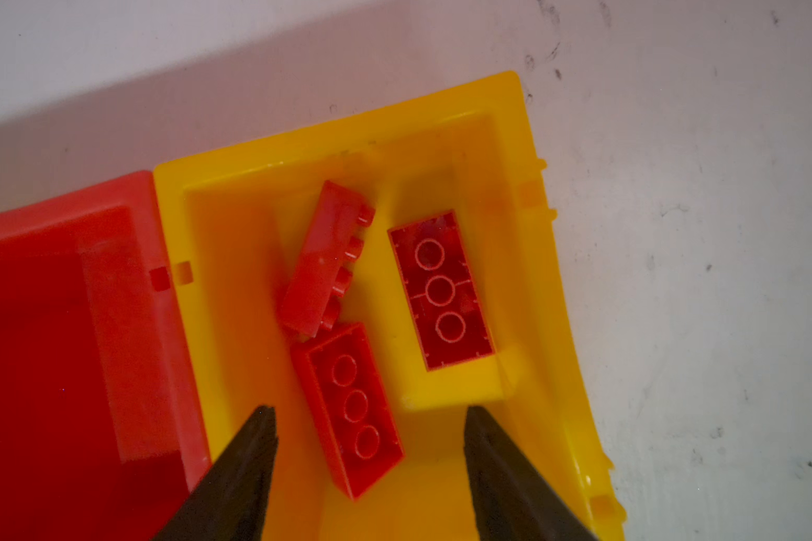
Does dragging the yellow container at 222,206 leftward take it away from the middle of the image?
Yes
Which side edge of the image is the yellow container at 222,206 close to, left or right?
Left
